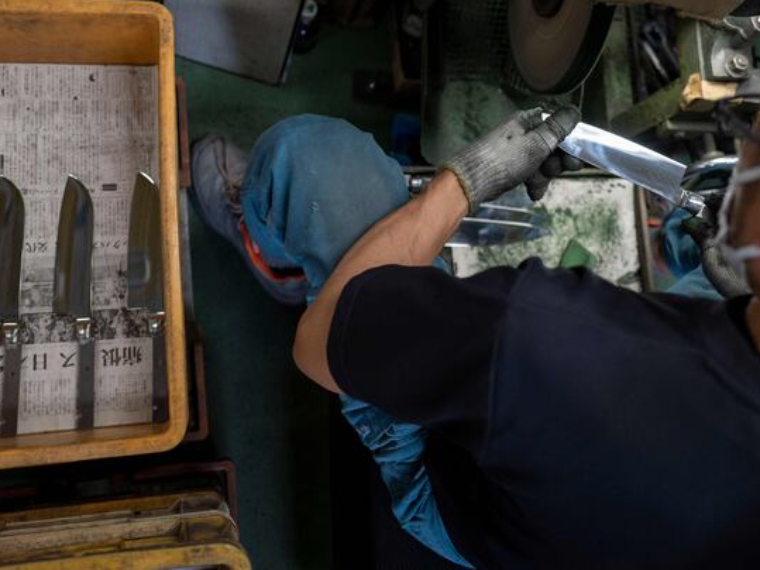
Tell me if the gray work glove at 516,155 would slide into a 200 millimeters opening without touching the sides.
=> yes
